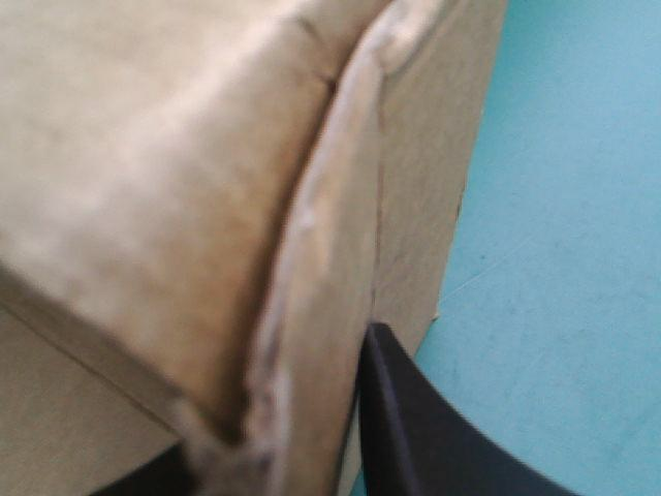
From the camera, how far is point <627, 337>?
Somewhere near 0.214m.

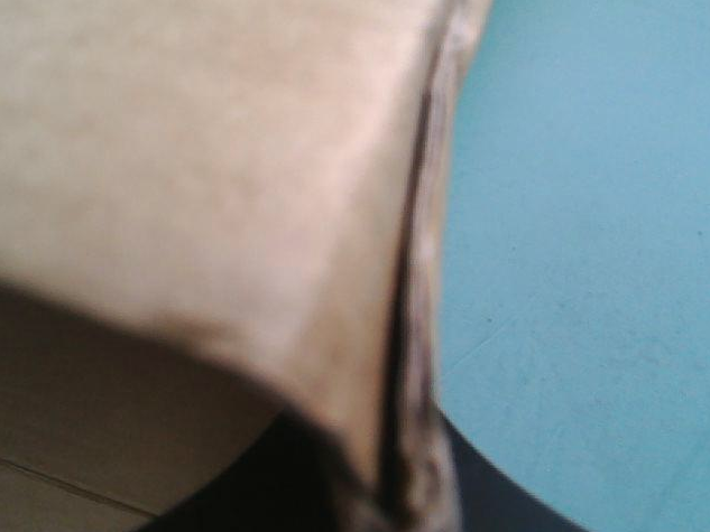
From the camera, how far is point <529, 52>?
Somewhere near 0.310m.

